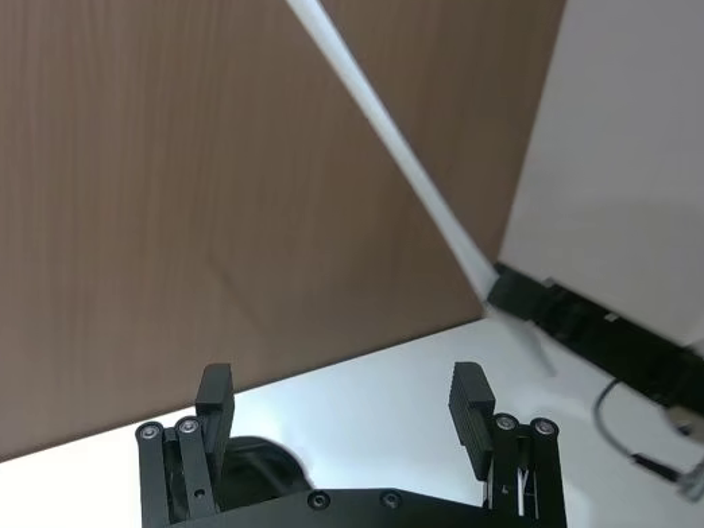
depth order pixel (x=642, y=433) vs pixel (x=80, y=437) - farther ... Pixel (x=642, y=433).
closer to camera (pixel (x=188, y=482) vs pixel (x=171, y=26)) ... Pixel (x=188, y=482).
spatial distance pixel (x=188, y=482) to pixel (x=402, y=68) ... 51 cm.
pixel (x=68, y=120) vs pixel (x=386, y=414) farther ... Pixel (x=386, y=414).
